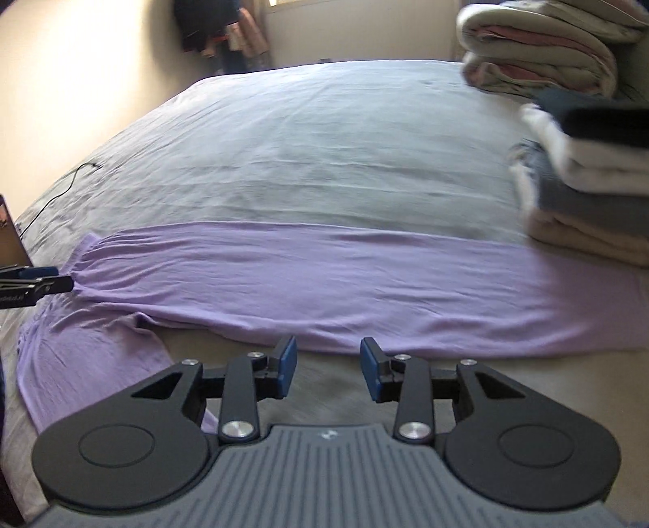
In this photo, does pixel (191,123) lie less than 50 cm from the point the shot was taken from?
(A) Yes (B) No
B
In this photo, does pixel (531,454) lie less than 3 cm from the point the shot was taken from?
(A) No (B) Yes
A
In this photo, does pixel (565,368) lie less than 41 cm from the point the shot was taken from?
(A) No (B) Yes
B
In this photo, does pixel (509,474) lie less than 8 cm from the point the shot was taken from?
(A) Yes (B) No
A
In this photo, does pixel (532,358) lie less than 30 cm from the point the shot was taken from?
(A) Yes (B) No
A
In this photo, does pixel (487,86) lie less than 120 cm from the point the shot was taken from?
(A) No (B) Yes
B
